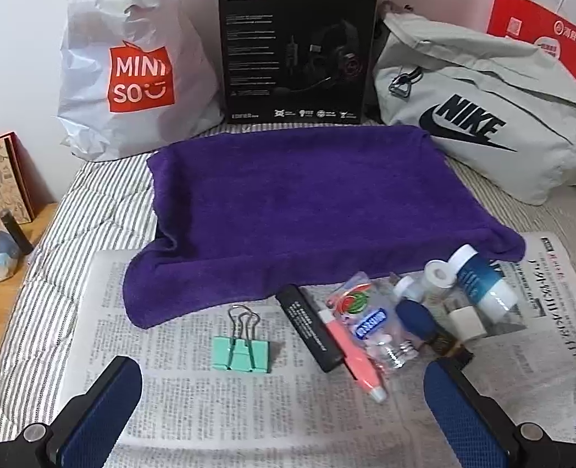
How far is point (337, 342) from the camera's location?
0.245m

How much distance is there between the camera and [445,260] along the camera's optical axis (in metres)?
0.304

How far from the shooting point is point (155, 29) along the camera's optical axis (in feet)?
0.976

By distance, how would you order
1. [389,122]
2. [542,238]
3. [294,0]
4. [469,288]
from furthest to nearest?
1. [389,122]
2. [294,0]
3. [542,238]
4. [469,288]

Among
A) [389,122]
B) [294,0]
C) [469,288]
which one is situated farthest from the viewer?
[389,122]

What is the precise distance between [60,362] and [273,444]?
0.198m

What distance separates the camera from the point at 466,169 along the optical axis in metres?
0.439

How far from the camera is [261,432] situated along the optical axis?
0.657ft

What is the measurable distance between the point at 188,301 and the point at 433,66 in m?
0.442

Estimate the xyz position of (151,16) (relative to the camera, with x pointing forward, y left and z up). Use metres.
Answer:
(0.286, 0.144, 0.237)

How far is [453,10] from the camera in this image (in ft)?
1.419

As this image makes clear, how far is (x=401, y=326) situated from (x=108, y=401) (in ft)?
0.667

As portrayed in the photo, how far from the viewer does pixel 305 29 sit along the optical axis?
15.49 inches

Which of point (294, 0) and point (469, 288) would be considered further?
point (294, 0)

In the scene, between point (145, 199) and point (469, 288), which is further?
point (145, 199)

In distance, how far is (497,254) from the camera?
31.2 cm

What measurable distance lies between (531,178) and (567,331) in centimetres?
21.0

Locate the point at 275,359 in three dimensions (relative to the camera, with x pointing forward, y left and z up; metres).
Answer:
(0.247, 0.009, -0.096)

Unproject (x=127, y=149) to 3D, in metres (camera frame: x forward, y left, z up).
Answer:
(0.427, 0.224, 0.123)

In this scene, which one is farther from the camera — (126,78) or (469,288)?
(126,78)

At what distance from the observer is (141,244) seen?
33.1 cm

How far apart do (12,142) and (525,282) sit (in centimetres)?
93.3

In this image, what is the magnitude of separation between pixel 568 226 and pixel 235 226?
0.459 meters
